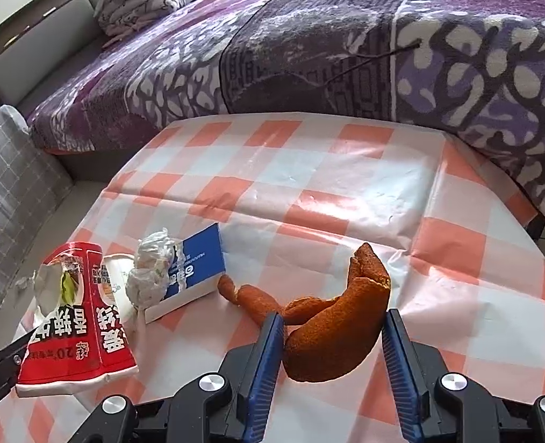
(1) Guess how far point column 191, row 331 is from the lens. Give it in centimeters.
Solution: 26.6 centimeters
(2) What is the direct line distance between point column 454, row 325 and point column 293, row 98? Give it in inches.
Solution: 13.8 inches
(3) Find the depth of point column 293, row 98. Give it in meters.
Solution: 0.427 meters
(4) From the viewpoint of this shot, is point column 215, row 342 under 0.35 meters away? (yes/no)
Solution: Yes
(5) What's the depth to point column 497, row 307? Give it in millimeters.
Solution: 182 millimeters
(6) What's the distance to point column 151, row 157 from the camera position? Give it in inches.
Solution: 19.0 inches
